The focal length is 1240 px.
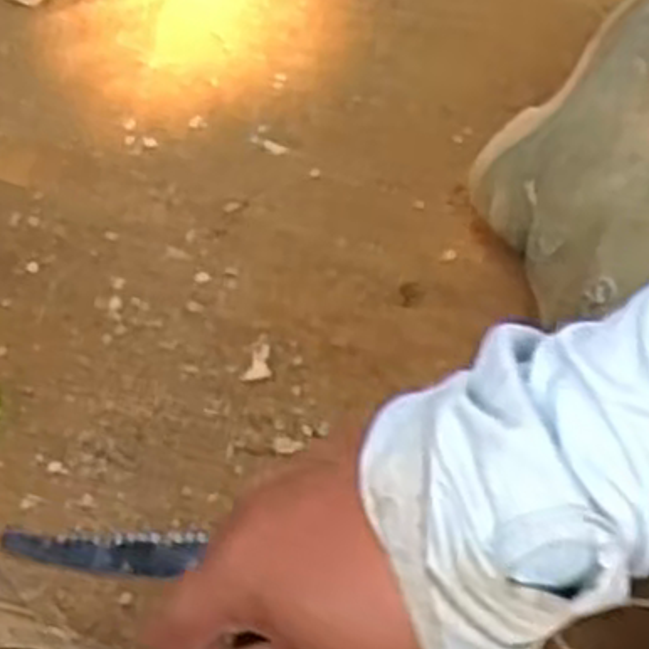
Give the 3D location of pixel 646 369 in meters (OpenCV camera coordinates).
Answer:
(0.082, 0.011, 0.323)

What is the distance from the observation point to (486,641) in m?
0.343

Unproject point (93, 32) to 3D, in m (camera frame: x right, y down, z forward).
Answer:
(-0.237, -0.299, 1.253)

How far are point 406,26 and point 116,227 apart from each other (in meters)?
0.373

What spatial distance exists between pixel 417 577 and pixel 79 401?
1.997 ft

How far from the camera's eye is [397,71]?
116.7 centimetres

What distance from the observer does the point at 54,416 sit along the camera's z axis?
0.903m

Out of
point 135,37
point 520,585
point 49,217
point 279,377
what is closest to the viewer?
point 520,585

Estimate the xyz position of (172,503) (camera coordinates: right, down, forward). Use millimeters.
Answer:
(-105, 123, 847)

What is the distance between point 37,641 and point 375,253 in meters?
0.643

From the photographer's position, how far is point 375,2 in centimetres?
124.2

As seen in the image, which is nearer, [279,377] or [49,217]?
[279,377]

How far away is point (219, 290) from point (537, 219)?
0.251 metres

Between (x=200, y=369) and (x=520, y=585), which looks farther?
(x=200, y=369)

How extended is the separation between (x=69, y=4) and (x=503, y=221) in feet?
1.856

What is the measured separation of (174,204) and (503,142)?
0.924ft

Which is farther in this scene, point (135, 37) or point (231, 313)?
point (135, 37)

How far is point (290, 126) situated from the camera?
111.1 cm

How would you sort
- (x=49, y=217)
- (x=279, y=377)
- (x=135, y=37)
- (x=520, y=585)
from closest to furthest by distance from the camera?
(x=520, y=585) → (x=279, y=377) → (x=49, y=217) → (x=135, y=37)

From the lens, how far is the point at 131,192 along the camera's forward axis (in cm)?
107.8

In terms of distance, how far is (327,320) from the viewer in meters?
0.961

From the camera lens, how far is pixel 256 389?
914 millimetres

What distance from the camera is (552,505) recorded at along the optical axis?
1.056 feet
